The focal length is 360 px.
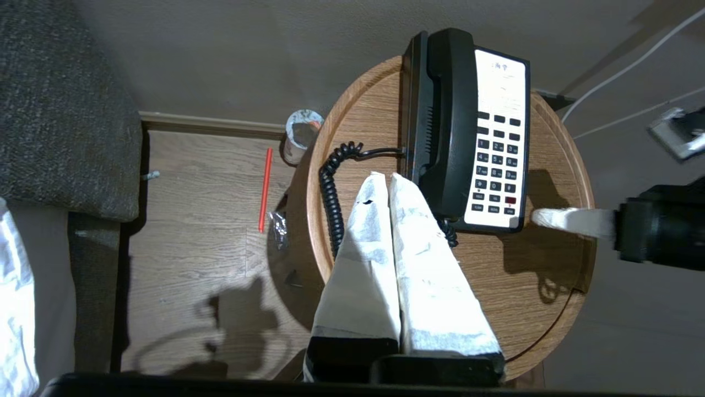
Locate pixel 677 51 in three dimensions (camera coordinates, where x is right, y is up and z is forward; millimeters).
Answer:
(555, 261, 592)

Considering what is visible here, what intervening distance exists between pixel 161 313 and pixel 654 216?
0.904 meters

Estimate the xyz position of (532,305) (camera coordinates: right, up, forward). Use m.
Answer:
(0.224, -0.125, 0.435)

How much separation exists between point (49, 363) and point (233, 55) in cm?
51.3

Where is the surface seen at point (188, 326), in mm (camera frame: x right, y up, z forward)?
(-386, -287, 828)

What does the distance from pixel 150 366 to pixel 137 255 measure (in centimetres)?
25.4

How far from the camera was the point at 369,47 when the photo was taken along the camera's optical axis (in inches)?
22.85

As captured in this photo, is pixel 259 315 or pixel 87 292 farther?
pixel 259 315

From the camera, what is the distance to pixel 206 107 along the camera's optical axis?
0.808 metres

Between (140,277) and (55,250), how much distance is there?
38.3 cm

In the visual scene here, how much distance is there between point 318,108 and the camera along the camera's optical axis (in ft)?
2.698

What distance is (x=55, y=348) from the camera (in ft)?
1.485

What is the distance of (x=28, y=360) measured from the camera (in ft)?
1.082

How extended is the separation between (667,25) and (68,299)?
96.2 centimetres

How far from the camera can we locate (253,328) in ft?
2.869

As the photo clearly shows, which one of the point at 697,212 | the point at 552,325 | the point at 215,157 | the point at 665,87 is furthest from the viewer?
the point at 215,157

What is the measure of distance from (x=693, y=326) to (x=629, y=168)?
0.369 m

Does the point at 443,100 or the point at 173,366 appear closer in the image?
the point at 443,100

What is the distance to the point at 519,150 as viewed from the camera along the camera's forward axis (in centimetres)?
41.0

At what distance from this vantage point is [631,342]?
85.0 centimetres

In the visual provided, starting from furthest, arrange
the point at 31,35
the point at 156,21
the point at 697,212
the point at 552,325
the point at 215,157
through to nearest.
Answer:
the point at 215,157 → the point at 156,21 → the point at 552,325 → the point at 31,35 → the point at 697,212

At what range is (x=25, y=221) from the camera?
1.290 ft

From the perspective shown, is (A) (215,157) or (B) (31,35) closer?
(B) (31,35)
